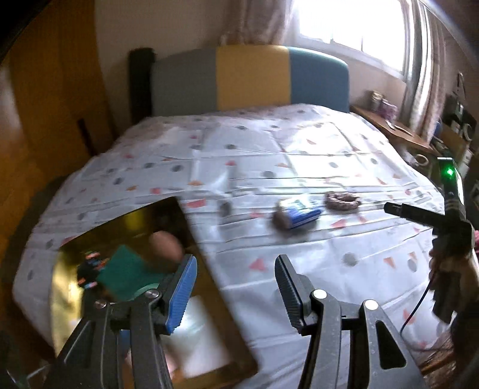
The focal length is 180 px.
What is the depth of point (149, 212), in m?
0.29
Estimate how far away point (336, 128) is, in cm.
55.7
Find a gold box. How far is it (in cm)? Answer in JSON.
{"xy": [143, 227], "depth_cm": 30.0}
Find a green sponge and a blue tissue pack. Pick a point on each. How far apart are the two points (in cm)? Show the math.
Green sponge: pixel (127, 274), depth ≈ 21.4 cm
Blue tissue pack: pixel (299, 213), depth ≈ 29.5 cm
Gap across the image ≈ 27.1 cm
Depth gap = 29.5 - 21.4 = 8.1 cm
Total distance = √(gap across the image² + depth gap²) = √(27.1² + 8.1²) = 28.3 cm
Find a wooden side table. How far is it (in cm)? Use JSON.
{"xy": [375, 118], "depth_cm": 81.5}
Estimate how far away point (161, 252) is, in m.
0.22
